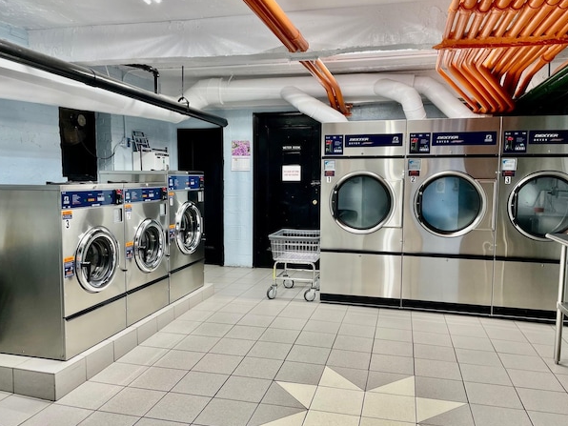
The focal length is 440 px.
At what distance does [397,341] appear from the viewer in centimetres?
417

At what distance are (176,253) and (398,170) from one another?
107 inches

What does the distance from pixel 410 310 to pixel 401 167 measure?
1.69 metres

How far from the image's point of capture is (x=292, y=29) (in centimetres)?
316

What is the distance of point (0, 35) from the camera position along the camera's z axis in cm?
420

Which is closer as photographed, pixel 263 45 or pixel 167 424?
pixel 167 424

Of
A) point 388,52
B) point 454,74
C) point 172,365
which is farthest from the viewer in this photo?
point 388,52

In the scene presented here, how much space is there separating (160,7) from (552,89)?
149 inches

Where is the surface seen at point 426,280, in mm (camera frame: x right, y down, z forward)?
(1652, 785, 5079)

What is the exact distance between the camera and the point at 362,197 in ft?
17.4

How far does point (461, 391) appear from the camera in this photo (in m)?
3.22

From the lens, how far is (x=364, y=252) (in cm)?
521

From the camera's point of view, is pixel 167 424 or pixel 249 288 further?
pixel 249 288

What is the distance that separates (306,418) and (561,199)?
3.83m

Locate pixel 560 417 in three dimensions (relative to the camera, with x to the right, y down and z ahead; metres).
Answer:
(1.81, 1.34, 2.88)

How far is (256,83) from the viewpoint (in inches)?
235

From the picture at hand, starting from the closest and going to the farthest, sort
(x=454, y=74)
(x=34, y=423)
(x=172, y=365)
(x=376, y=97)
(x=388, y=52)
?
(x=34, y=423) → (x=172, y=365) → (x=454, y=74) → (x=388, y=52) → (x=376, y=97)

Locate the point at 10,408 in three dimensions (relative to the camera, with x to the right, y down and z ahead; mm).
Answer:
(-1858, 1324, 2911)

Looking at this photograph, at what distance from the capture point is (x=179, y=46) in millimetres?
4054

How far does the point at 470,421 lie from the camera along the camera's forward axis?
111 inches

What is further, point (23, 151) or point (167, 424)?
point (23, 151)

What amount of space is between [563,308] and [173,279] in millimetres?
3729

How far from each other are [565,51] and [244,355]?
4.57 meters
